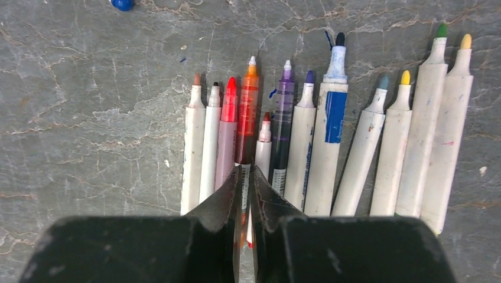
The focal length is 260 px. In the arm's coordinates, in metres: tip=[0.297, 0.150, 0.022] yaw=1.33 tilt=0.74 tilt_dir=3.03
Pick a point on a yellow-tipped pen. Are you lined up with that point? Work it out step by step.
Yellow-tipped pen: at (467, 39)
Going straight down, the gripper lands at: (249, 165)
Gap right in the picture ≈ 0.112 m
Gap up in the picture ≈ 0.071 m
Picture right, in the arm's axes = (cos(yaw), sin(yaw)) = (cos(1.33), sin(1.33)) = (0.238, 0.971)
Picture up, in the arm's axes = (-sin(yaw), cos(yaw)) = (-0.971, 0.238)
Move = gap right · picture right + gap up · picture up = 0.112 · (0.238, 0.971) + 0.071 · (-0.971, 0.238) = (-0.042, 0.126) m
Target = tip + move = (0.297, 0.150) + (-0.042, 0.126) = (0.255, 0.276) m
Length of the move = √((-0.042)² + 0.126²) = 0.133 m
Lined up (within 0.02 m)? 0.133 ≥ 0.02, so no
